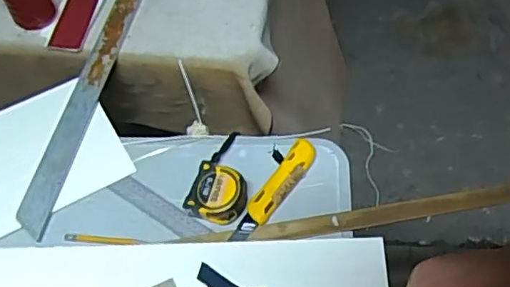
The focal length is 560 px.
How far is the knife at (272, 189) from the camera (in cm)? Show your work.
Edges: (311, 141), (239, 241)
Real span across the line of sight ≈ 15.6 cm
Span in pixels = √((311 - 239)² + (241 - 141)²) = 123 px
Depth = focal length · real span / span in pixels = 560 · 15.6 / 123 = 71.0 cm
